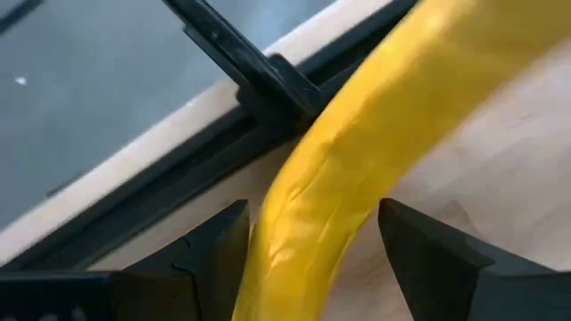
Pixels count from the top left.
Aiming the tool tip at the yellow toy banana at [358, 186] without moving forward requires 12 millimeters right and 13 millimeters up.
